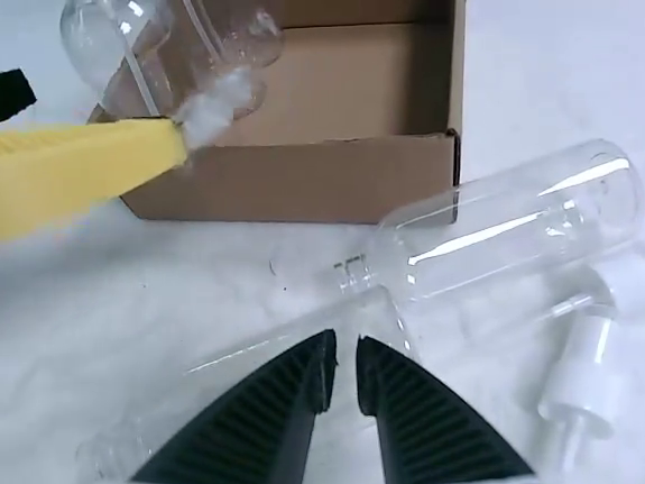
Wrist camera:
true distance the brown cardboard box at pixel (375, 87) to the bottle at pixel (564, 207) ... 12 centimeters
object length the bottle at pixel (564, 207) ... 14 centimeters
